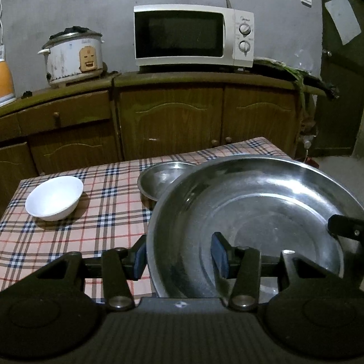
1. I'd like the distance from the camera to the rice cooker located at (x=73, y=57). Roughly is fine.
Approximately 26 inches.
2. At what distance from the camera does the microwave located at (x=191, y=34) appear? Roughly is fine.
Somewhere near 25 inches.
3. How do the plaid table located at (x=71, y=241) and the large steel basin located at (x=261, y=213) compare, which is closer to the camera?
The large steel basin is closer to the camera.
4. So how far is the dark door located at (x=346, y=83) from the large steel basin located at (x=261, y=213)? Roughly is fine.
Just about 79 inches.
